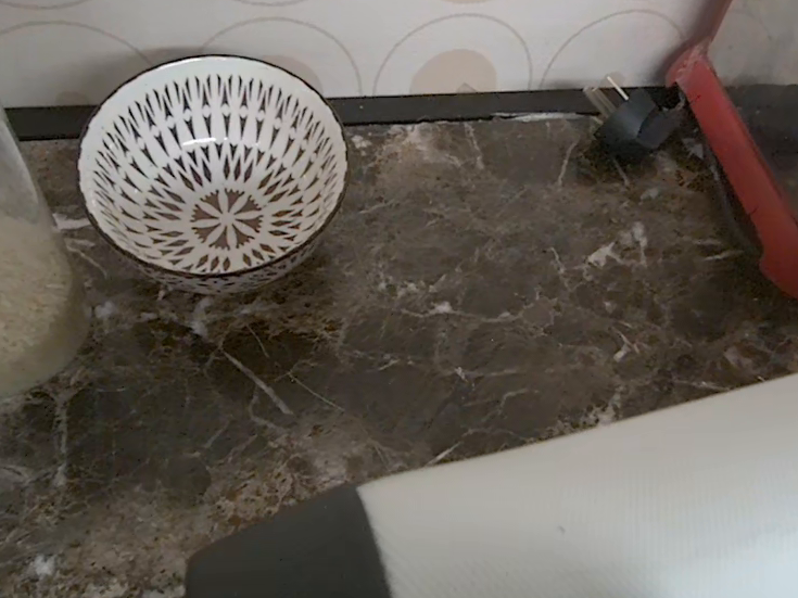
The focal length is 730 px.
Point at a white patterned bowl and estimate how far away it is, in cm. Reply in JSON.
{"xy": [214, 154], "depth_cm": 36.3}
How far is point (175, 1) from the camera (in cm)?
37.9
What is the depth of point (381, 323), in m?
0.357
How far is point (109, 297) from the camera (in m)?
0.340
